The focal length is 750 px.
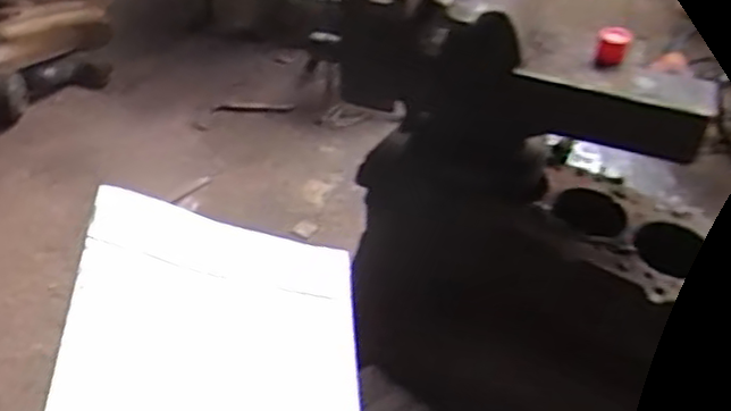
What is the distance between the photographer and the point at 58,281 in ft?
4.042

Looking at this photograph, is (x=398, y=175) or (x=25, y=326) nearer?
(x=398, y=175)

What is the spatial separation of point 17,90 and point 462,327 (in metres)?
1.100

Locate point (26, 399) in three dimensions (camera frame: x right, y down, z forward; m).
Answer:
(-0.480, 0.274, 1.059)

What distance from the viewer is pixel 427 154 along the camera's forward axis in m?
0.975

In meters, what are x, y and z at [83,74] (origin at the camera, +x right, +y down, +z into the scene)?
(-0.641, -0.298, 1.698)

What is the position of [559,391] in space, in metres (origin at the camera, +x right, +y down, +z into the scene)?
(0.247, 0.237, 0.953)

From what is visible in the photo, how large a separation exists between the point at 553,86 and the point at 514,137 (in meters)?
0.101

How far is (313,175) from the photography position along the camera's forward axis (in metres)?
1.489

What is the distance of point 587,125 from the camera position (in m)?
0.870

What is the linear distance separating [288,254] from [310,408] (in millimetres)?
115

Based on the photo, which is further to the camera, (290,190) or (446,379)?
(290,190)

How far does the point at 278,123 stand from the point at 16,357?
2.423 ft

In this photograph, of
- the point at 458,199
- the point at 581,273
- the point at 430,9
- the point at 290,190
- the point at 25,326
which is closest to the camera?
the point at 430,9

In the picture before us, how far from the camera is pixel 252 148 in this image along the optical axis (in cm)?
156.1

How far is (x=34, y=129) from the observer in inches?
63.22

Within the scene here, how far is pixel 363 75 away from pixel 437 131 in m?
0.119

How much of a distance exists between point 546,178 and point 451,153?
0.127 m

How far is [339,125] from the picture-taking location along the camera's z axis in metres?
1.608

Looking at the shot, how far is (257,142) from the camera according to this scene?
1.571 metres

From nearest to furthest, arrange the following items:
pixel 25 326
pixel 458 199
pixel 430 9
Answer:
pixel 430 9, pixel 458 199, pixel 25 326

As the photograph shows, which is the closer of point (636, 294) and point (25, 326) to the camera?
point (636, 294)

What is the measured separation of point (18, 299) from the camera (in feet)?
3.956
